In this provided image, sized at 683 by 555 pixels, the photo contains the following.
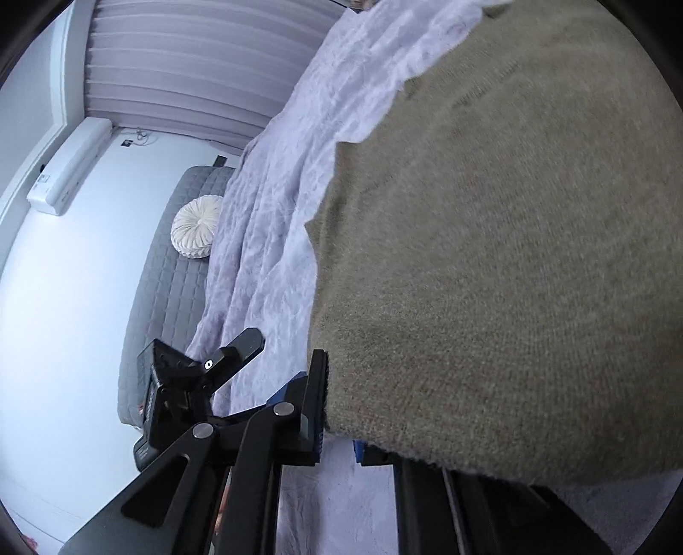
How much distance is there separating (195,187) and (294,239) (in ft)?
4.587

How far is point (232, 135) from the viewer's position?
176.7 cm

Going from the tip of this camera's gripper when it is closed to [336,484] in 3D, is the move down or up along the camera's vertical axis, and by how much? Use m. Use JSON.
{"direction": "down", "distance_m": 0.119}

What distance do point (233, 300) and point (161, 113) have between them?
197.0 centimetres

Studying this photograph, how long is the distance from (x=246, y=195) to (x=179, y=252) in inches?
20.81

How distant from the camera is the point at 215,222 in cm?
114.8

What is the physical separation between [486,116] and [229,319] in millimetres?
666

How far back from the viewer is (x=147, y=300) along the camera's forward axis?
3.488ft

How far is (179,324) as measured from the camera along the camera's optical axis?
3.532 ft

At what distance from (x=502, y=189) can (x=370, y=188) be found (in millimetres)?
126

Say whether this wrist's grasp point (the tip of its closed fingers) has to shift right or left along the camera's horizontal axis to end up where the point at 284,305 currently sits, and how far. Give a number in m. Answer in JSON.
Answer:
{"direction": "left", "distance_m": 0.075}

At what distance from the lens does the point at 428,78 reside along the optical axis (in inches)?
6.49

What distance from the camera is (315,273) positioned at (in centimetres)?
31.6

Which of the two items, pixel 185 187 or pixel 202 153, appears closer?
pixel 185 187

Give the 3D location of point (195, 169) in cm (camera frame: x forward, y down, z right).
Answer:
(149.5, -84.5, -97.1)

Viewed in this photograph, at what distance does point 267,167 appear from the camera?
963mm

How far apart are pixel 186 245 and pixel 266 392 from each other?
105.9 centimetres

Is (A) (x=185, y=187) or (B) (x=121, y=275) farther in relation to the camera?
(A) (x=185, y=187)

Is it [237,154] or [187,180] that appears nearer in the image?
[187,180]

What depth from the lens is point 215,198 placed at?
1241 mm

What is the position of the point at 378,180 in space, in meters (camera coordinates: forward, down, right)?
(0.199, -0.090, 0.036)

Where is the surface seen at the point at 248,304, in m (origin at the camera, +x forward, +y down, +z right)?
(0.606, 0.032, -0.207)

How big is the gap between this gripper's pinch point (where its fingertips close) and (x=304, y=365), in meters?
0.159

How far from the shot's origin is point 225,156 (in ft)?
6.123

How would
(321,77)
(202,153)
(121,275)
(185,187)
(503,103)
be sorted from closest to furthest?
(503,103), (321,77), (121,275), (185,187), (202,153)

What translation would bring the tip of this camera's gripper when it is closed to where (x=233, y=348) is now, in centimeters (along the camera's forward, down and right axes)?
(2.6, 0.0, -6.5)

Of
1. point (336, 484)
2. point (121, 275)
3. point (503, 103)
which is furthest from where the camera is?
point (121, 275)
